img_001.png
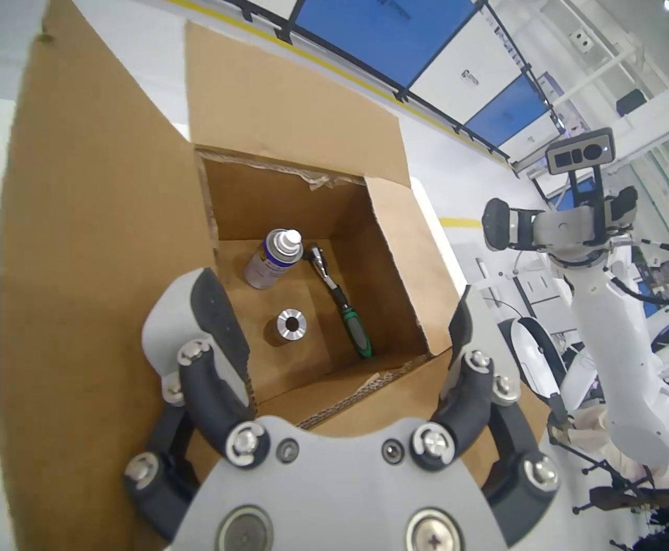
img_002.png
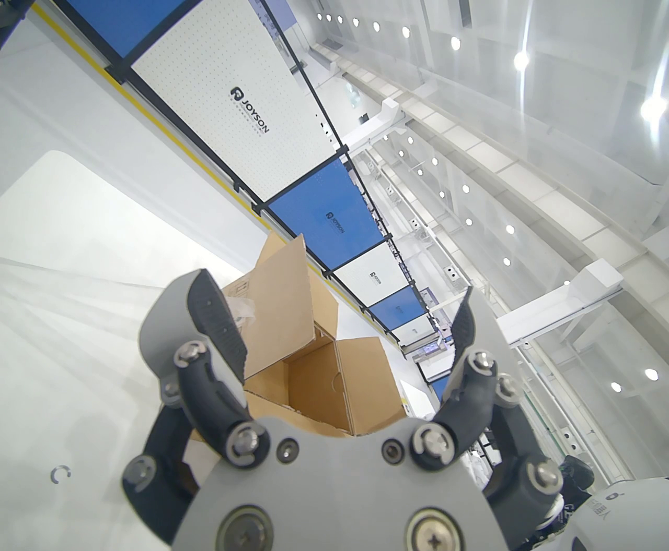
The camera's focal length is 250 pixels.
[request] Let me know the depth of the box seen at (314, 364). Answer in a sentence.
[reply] I'd say 63.0 centimeters.
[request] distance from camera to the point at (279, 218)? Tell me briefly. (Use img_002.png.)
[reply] Roughly 285.9 centimeters from the viewpoint.
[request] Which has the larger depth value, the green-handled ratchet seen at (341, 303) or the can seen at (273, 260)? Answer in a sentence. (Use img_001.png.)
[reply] The more distant is the green-handled ratchet.
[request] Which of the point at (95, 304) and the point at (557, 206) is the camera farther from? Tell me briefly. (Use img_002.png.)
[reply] the point at (557, 206)
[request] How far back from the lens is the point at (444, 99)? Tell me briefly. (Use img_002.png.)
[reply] About 913.4 centimeters.
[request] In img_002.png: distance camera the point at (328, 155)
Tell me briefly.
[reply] Roughly 249.8 centimeters.
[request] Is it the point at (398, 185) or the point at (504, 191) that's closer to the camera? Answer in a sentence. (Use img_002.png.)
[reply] The point at (504, 191) is closer to the camera.
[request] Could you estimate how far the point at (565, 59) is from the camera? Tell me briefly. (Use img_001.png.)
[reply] Depth: 461.8 centimeters.
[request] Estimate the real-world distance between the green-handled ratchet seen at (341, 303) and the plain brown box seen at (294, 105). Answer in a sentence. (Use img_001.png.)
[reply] I'd say 27.0 centimeters.
